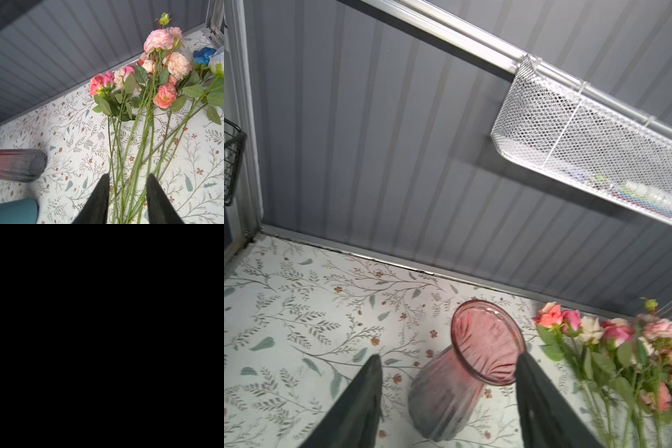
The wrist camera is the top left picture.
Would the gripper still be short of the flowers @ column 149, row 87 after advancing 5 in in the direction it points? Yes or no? Yes
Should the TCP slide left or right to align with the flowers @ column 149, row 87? The flowers @ column 149, row 87? right.
